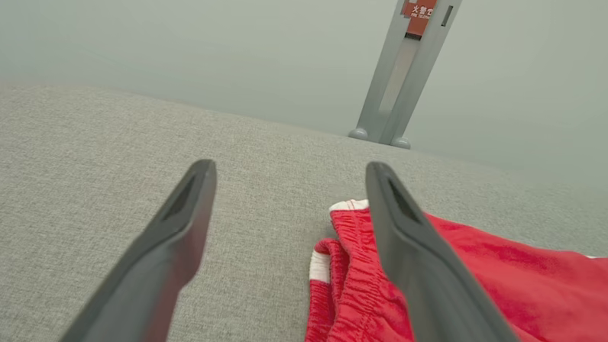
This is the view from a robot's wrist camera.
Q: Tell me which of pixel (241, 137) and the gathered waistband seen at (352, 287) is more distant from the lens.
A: Pixel (241, 137).
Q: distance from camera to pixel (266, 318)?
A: 220 millimetres.
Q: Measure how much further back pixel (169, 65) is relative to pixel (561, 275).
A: 389 millimetres.
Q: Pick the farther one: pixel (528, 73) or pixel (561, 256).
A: Pixel (528, 73).
